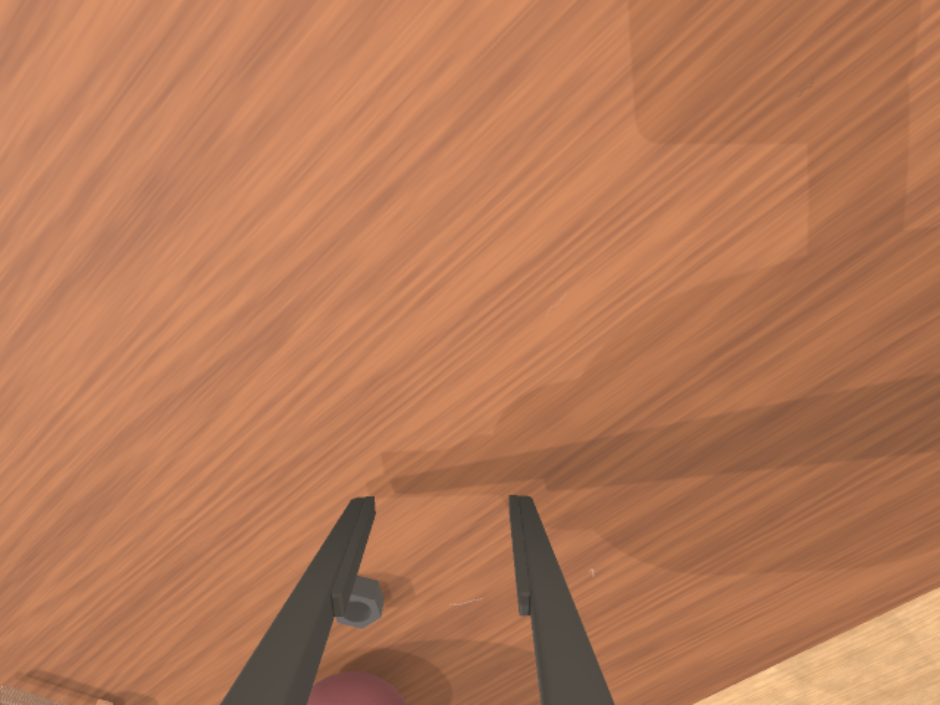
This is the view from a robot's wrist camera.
How far to the left or right of where the gripper is pointing is the nut?
A. right by 25 millimetres B. left by 25 millimetres
B
My fingers vs point (895, 423): how far apart, left to right?
A. right by 112 millimetres B. left by 112 millimetres
A
Looking at this frame, how far are the fingertips from point (461, 513)?
A. 12 millimetres B. 25 millimetres C. 109 millimetres D. 53 millimetres
A
Figure out whether point (896, 473) lies left or right of the hand.
A. left B. right
B
wrist view, how much up or down to line the jaws with the nut?
A. up by 43 millimetres B. down by 43 millimetres
B
